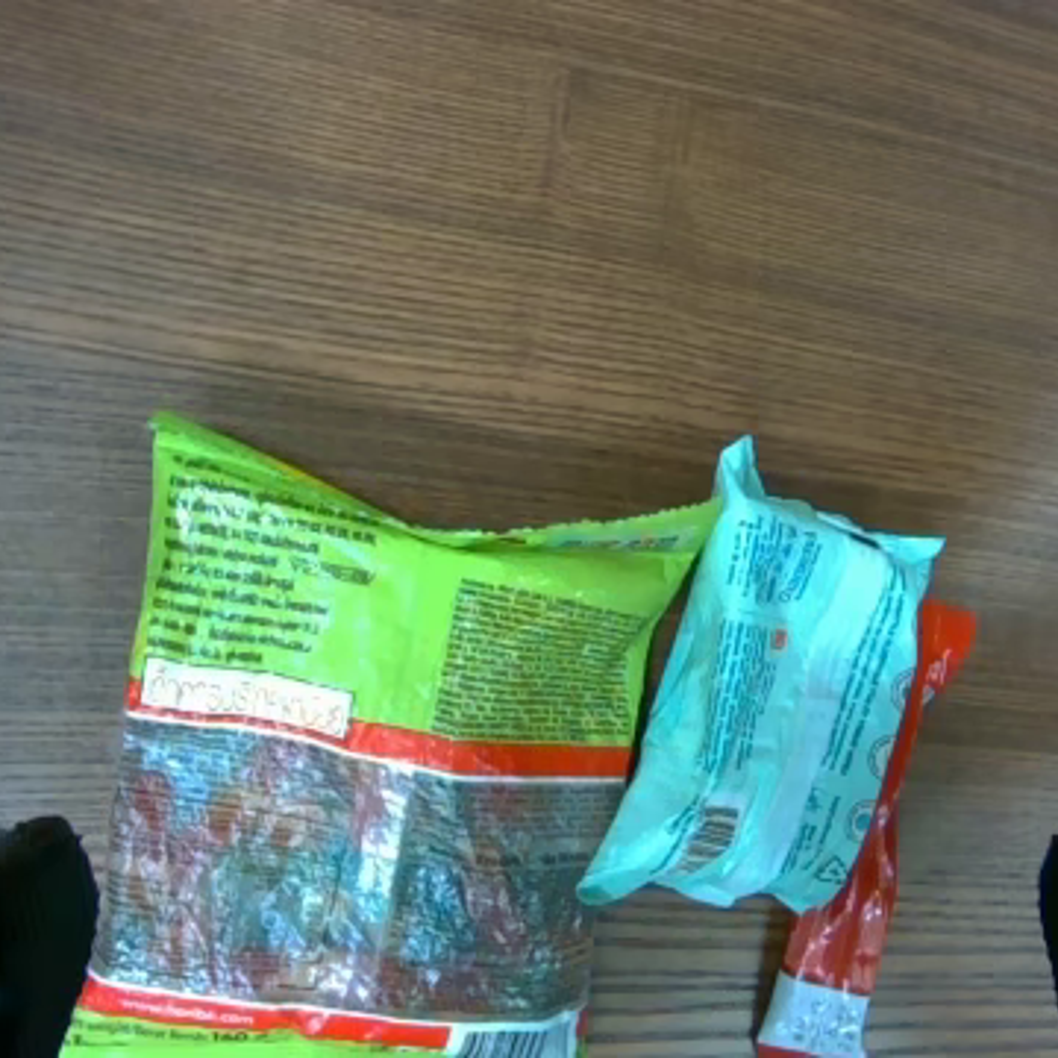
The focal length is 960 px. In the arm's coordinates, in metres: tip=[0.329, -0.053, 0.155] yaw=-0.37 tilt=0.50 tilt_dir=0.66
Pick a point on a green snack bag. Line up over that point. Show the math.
Green snack bag: at (383, 686)
Where the gripper would land: (416, 651)
Error right in the image ≈ -0.008 m
Error up in the image ≈ -0.008 m
Image right, in the arm's axes = (cos(yaw), sin(yaw)) = (cos(-0.37), sin(-0.37)) = (0.932, -0.362)
Image up, in the arm's axes = (-sin(yaw), cos(yaw)) = (0.362, 0.932)
Move = error right × image right + error up × image up = -0.008 × (0.932, -0.362) + (-0.008) × (0.362, 0.932) = (-0.010, -0.005) m
New position = tip + move = (0.329, -0.053) + (-0.010, -0.005) = (0.319, -0.058) m
Distance to move = √((-0.010)² + (-0.005)²) = 0.011 m
Lined up before moving (within 0.02 m)? 0.011 < 0.02, so yes
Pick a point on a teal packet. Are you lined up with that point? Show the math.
Teal packet: at (742, 821)
Where the gripper would land: (416, 651)
Error right in the image ≈ 0.084 m
Error up in the image ≈ -0.047 m
Image right, in the arm's axes = (cos(yaw), sin(yaw)) = (cos(-0.37), sin(-0.37)) = (0.932, -0.362)
Image up, in the arm's axes = (-sin(yaw), cos(yaw)) = (0.362, 0.932)
Move = error right × image right + error up × image up = 0.084 × (0.932, -0.362) + (-0.047) × (0.362, 0.932) = (0.061, -0.074) m
New position = tip + move = (0.329, -0.053) + (0.061, -0.074) = (0.390, -0.127) m
Distance to move = √(0.061² + (-0.074)²) = 0.096 m
Lined up (within 0.02 m)? 0.096 ≥ 0.02, so no
